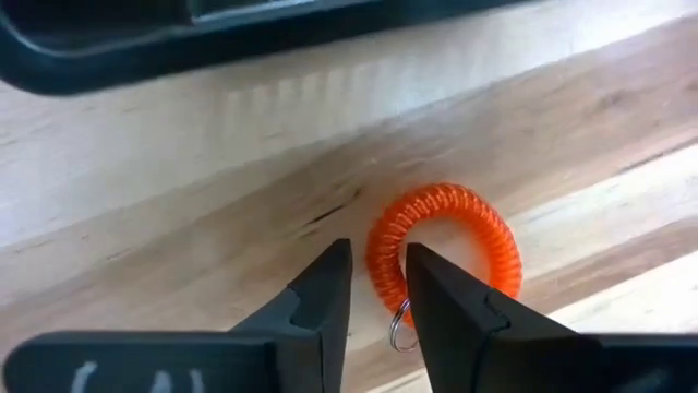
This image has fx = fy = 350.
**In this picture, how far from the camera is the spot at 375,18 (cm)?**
8.9 cm.

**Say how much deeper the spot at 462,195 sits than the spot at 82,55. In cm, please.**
2.4 cm.

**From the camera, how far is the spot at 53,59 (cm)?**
7.8 cm.

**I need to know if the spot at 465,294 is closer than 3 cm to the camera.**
No.

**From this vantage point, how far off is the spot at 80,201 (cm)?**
8.8 cm.

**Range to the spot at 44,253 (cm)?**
9.0 cm.

